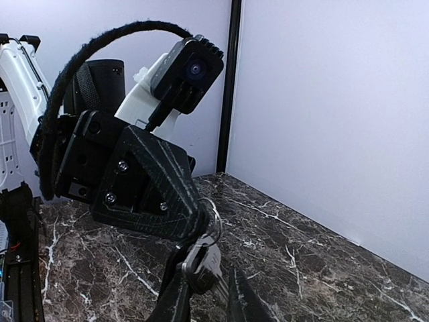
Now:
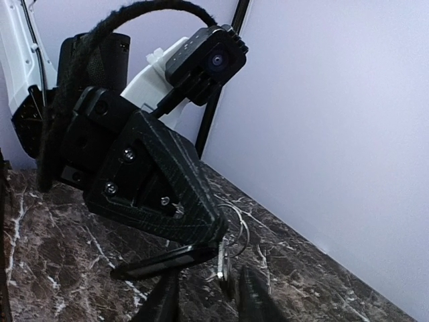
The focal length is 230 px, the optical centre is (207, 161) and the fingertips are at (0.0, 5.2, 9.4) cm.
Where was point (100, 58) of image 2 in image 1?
[92, 84]
